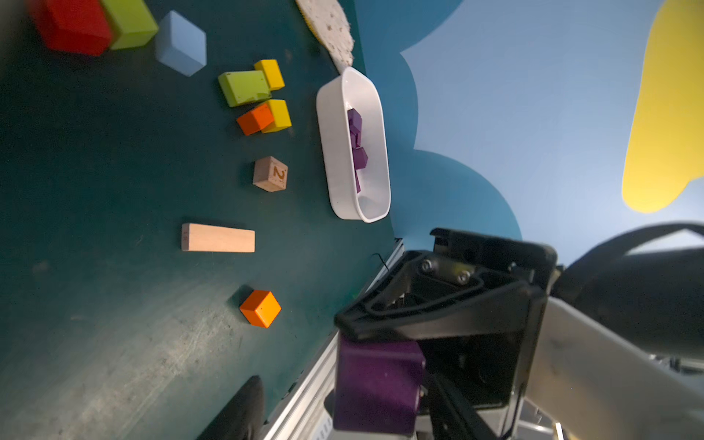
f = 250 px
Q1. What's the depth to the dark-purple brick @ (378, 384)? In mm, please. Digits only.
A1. 92

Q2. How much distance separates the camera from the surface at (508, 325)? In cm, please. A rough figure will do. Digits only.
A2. 11

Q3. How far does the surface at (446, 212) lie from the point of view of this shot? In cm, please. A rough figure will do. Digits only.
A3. 69

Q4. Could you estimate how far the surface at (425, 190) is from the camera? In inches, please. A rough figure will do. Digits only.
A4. 27

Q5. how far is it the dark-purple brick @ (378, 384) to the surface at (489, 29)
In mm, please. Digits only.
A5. 686

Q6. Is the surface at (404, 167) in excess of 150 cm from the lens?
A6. No

